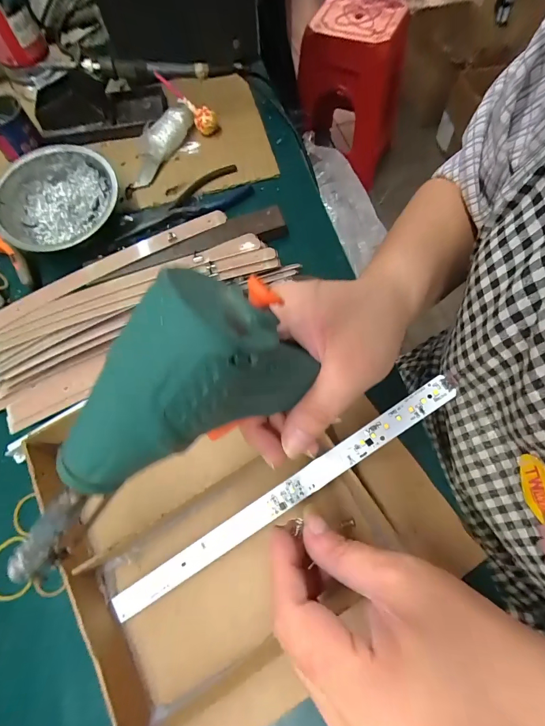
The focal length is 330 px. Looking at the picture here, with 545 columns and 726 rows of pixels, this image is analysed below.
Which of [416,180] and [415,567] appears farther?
[416,180]

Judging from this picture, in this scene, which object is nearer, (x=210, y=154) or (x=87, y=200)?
(x=87, y=200)

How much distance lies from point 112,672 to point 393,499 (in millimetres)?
221

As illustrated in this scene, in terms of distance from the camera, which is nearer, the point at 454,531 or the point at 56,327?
the point at 454,531

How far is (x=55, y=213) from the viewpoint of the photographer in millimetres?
377

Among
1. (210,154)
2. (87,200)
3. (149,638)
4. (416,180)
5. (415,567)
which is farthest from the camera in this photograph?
(416,180)

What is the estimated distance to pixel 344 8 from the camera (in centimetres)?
116.1

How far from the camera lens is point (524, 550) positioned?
0.186 metres

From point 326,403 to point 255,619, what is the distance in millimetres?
181

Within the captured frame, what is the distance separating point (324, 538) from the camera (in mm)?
160

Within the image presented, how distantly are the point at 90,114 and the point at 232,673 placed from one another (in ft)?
1.839

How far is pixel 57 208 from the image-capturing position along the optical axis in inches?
14.92

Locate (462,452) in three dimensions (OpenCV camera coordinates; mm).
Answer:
(134, 65, 224)

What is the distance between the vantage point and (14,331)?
12.51 inches

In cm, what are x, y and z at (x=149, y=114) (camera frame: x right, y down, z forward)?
(-15.4, -30.8, 44.2)

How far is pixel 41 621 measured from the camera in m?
0.229

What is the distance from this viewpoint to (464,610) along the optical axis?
0.126 m

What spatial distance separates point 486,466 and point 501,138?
0.219 m

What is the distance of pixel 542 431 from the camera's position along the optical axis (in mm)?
170

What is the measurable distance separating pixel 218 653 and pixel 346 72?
4.344 ft

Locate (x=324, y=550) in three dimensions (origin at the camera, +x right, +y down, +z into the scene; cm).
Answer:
(2.6, 9.5, 15.6)

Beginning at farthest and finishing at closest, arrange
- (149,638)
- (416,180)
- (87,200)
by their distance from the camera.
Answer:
(416,180), (87,200), (149,638)

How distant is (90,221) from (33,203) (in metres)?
0.071
